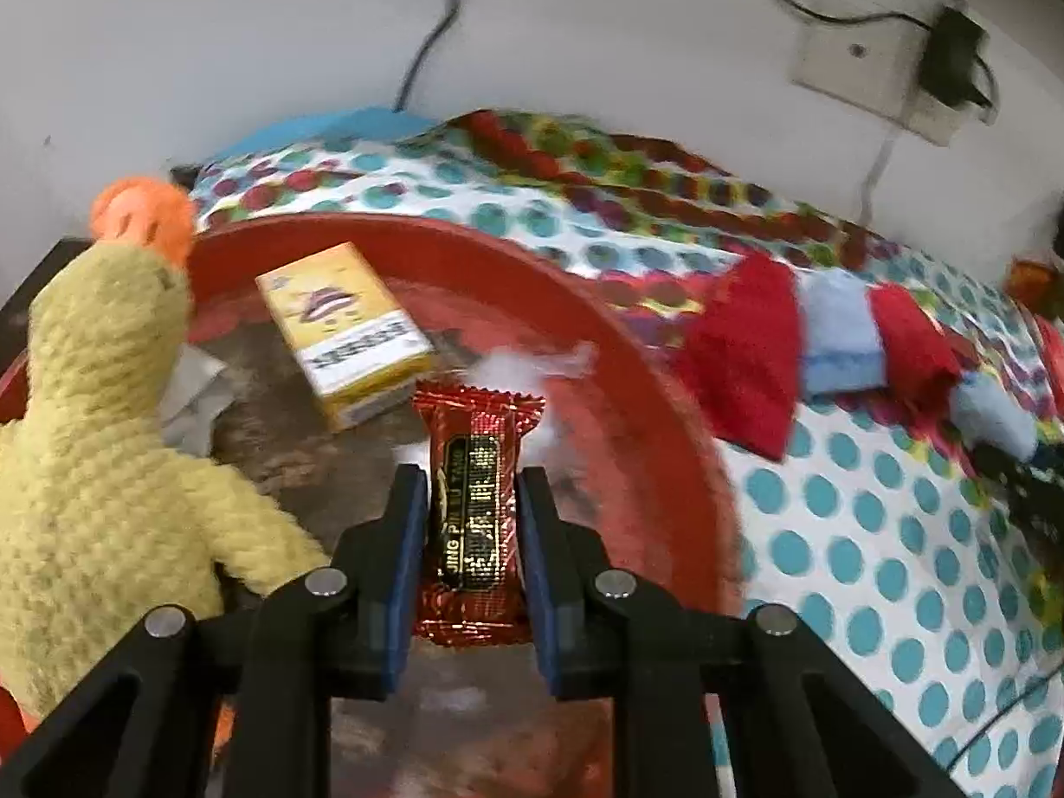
Looking at the red foil snack bar and the polka-dot cloth at (865, 535), the one further back is the polka-dot cloth.
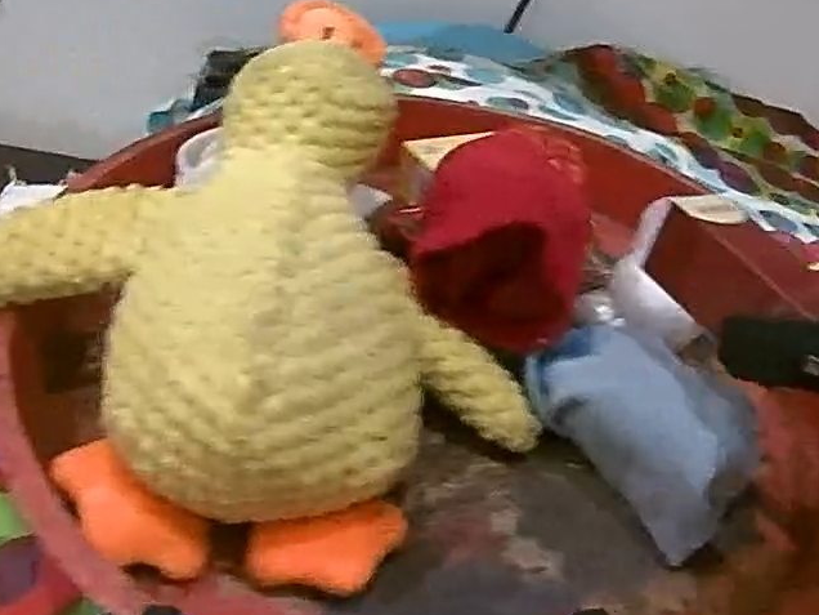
Looking at the red cloth at (498, 255) and the yellow plush duck, the one further back is the red cloth.
